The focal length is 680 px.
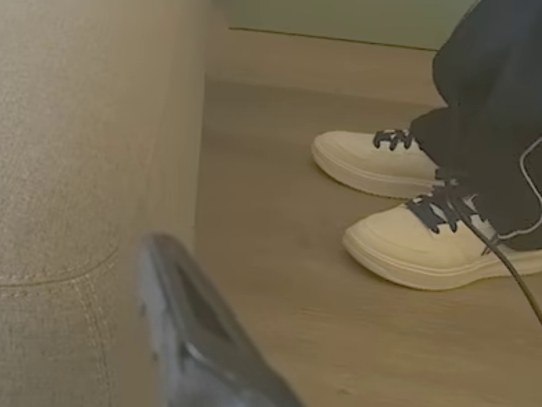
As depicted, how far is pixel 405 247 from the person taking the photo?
37.87 inches

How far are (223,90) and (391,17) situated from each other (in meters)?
0.506

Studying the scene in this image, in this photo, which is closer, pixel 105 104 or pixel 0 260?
pixel 0 260

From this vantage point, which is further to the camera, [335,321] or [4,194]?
[335,321]

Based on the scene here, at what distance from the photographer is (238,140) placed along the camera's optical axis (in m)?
1.210

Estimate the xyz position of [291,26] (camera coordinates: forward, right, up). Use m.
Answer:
(1.652, 0.043, 0.405)

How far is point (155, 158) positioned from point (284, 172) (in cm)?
72.7

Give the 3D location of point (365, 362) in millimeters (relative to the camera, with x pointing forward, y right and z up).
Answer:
(850, 98, -178)

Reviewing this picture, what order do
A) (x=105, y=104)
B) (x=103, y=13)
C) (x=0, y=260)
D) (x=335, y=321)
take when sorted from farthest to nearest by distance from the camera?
(x=335, y=321)
(x=103, y=13)
(x=105, y=104)
(x=0, y=260)

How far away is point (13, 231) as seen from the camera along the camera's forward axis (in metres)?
0.323

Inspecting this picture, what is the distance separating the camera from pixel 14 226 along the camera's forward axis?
0.325m

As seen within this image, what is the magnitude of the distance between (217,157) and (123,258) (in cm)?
79.9

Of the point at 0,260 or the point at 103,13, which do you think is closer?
the point at 0,260

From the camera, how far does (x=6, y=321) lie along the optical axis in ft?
1.015

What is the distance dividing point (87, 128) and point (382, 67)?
1.257 meters

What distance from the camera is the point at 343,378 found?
0.821 meters

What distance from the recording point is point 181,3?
66.9 cm

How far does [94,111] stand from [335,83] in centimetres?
108.9

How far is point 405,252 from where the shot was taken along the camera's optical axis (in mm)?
959

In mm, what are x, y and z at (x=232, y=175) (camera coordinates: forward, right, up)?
(1118, -60, 44)

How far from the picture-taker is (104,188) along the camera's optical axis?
1.223ft

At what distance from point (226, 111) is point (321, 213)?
315 millimetres

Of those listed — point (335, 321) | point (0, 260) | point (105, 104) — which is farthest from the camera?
point (335, 321)
